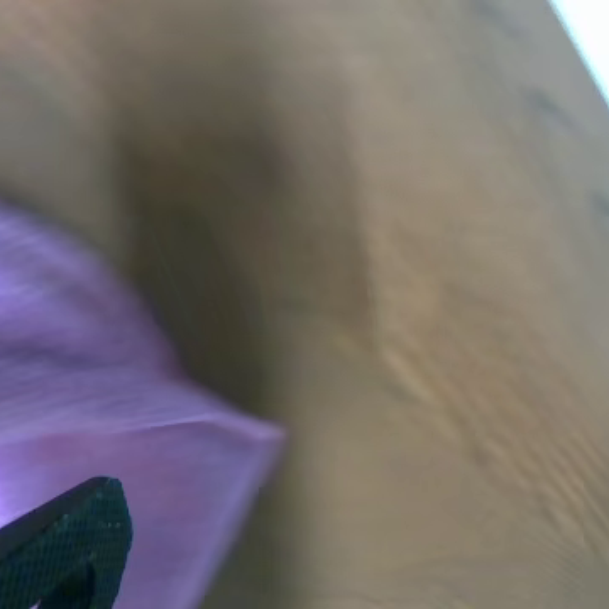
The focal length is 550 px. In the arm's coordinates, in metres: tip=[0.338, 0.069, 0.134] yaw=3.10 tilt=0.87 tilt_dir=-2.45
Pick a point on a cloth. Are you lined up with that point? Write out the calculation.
Cloth: pixel (12, 395)
Going straight down, the gripper lands at: (159, 433)
Offset right in the image ≈ -0.039 m
Offset up in the image ≈ 0.013 m
Image right, in the arm's axes = (cos(yaw), sin(yaw)) = (cos(3.10), sin(3.10)) = (-0.999, 0.042)
Image up, in the arm's axes = (-sin(yaw), cos(yaw)) = (-0.042, -0.999)
Move = offset right × image right + offset up × image up = -0.039 × (-0.999, 0.042) + 0.013 × (-0.042, -0.999) = (0.038, -0.015) m
Goal = tip + move = (0.338, 0.069) + (0.038, -0.015) = (0.376, 0.054) m
Distance to move = √(0.038² + (-0.015)²) = 0.041 m
Lined up (within 0.02 m)? 0.041 ≥ 0.02, so no
